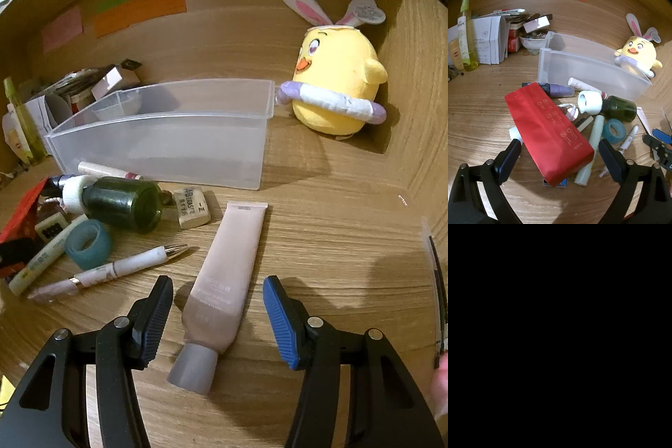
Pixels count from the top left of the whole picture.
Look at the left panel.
What is the Euclidean distance between the yellow plush chick seen at (334, 86) and the eraser seen at (194, 207), in m? Leave out the unit.

0.216

Estimate the real-world distance between the green bottle seen at (124, 207) and the pen seen at (124, 269). (Unit: m) Leave out the unit.

0.043

To pick up the eraser seen at (194, 207), how wide is it across, in m? Leave out the unit.

0.024

